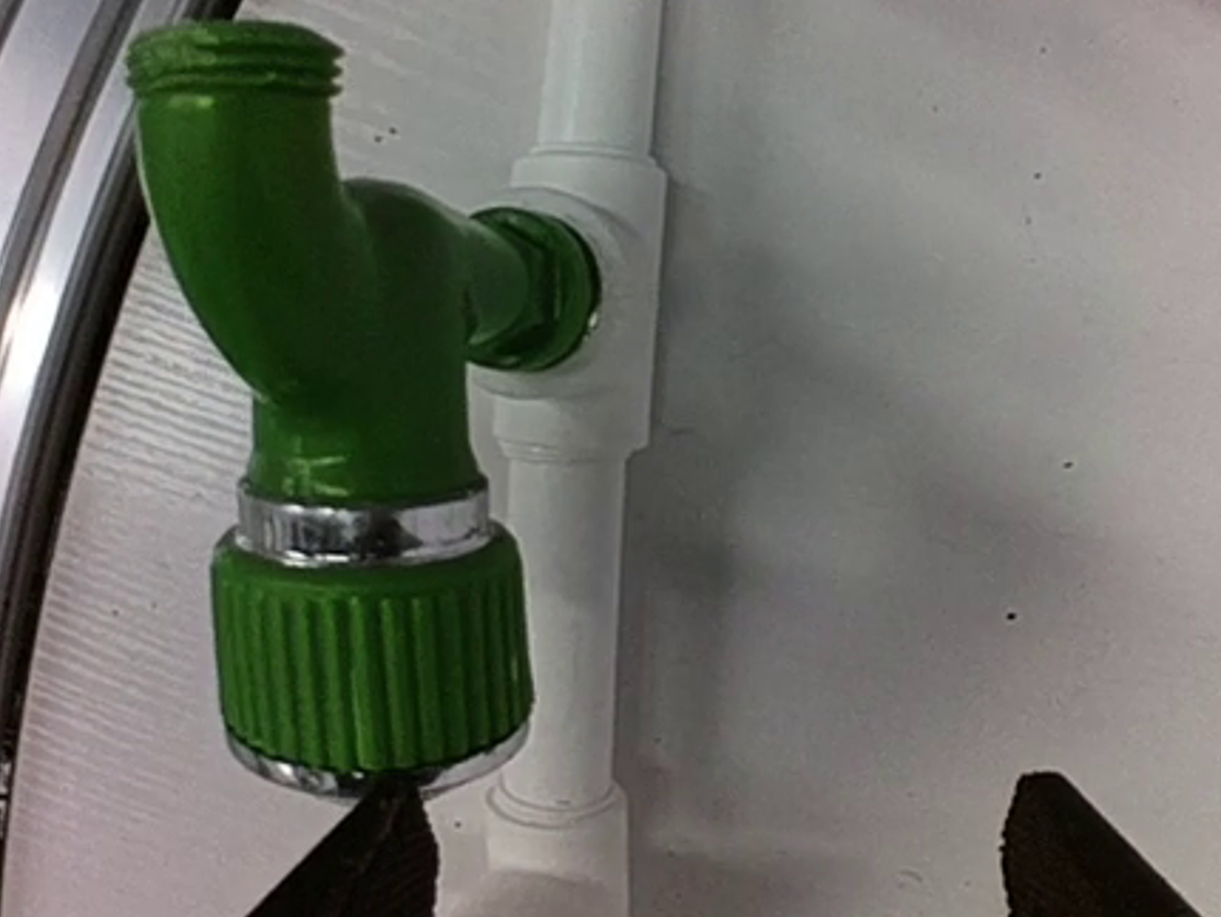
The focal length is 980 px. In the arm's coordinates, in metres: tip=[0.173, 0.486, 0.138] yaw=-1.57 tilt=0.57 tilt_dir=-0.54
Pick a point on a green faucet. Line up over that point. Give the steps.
Green faucet: pixel (364, 574)
Going straight down, the gripper lands at: (565, 586)
Offset right in the picture ≈ -0.036 m
Offset up in the picture ≈ 0.028 m
Picture right, in the arm's axes = (cos(yaw), sin(yaw)) = (cos(-1.57), sin(-1.57)) = (0.001, -1.000)
Picture up, in the arm's axes = (-sin(yaw), cos(yaw)) = (1.000, 0.001)
Move = offset right × picture right + offset up × picture up = -0.036 × (0.001, -1.000) + 0.028 × (1.000, 0.001) = (0.028, 0.036) m
Target = tip + move = (0.173, 0.486) + (0.028, 0.036) = (0.201, 0.522) m
Length of the move = √(0.028² + 0.036²) = 0.046 m
Lined up to begin with (within 0.02 m)? 0.046 ≥ 0.02, so no
